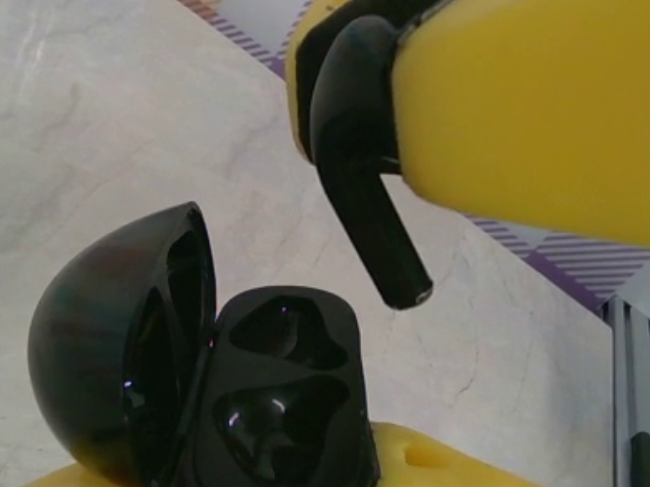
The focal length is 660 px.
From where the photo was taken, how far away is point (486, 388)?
0.454 metres

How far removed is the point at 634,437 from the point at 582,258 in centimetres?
23.6

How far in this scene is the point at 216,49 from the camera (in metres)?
0.627

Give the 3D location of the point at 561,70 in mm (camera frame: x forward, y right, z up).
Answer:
(51, 18, 13)

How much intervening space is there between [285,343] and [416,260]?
3.0 centimetres

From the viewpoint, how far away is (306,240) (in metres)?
0.468

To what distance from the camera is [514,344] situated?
0.514 metres

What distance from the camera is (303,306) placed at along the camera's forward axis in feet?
0.325

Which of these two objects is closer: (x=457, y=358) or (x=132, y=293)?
(x=132, y=293)

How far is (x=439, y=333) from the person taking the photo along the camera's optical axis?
0.472 meters

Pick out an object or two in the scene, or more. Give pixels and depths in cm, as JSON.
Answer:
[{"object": "glossy black earbud", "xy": [358, 147], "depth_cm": 6.3}, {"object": "open black charging case", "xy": [280, 439], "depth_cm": 7.6}]

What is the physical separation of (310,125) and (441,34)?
20 mm

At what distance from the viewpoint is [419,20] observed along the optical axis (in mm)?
55

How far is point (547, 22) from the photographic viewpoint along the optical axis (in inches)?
1.97

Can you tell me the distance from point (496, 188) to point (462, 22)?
0.014m

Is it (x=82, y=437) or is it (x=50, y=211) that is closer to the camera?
(x=82, y=437)

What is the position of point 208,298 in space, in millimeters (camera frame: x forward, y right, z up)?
(97, -17, -8)

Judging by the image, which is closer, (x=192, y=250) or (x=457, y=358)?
(x=192, y=250)
